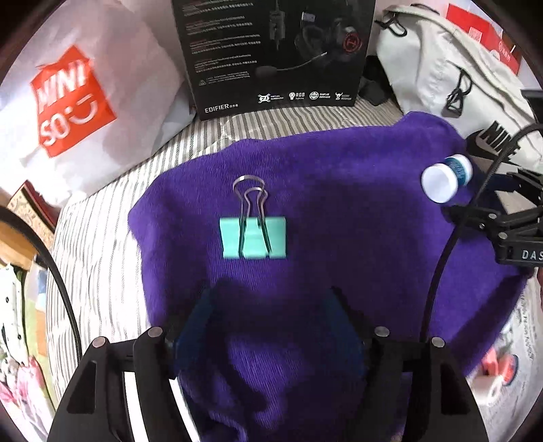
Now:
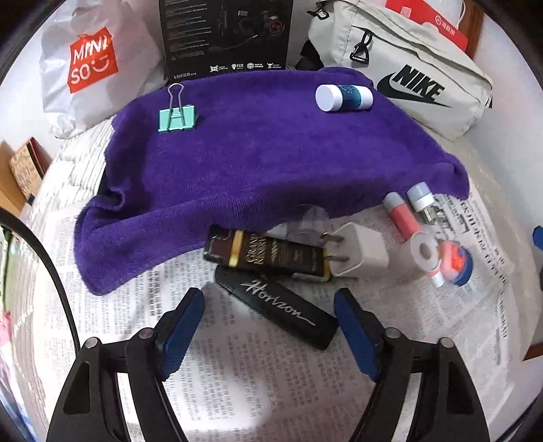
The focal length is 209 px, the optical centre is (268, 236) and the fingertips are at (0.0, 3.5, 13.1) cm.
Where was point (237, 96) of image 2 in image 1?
[327, 172]
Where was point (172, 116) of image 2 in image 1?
[245, 232]
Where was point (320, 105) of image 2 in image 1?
[429, 193]
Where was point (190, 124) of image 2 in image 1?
[280, 250]
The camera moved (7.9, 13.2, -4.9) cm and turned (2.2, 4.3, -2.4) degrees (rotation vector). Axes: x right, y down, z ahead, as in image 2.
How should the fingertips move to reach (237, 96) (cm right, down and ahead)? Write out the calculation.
Match in image 1: (327, 172)
Lens distortion: too large to triangulate
Depth ≈ 21.8 cm
Right of the camera ≈ -3.9 cm
Down from the camera ≈ -17.6 cm
From the fingertips = (right, down, depth) − fingertips = (-3.9, -17.6, 21.8) − (0.0, 3.5, 13.1) = (-3.9, -21.1, 8.7) cm
If I closed now, would that point be between the fingertips? no
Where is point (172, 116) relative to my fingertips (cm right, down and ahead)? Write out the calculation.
Match in image 1: (245, 232)
Lens distortion: too large to triangulate
Depth ≈ 17.8 cm
Right of the camera ≈ -10.2 cm
Down from the camera ≈ -12.8 cm
From the fingertips = (right, down, depth) − fingertips = (-10.2, -12.8, 17.8) − (0.0, 3.5, 13.1) = (-10.2, -16.3, 4.7) cm
If I closed now, would that point be between the fingertips? no
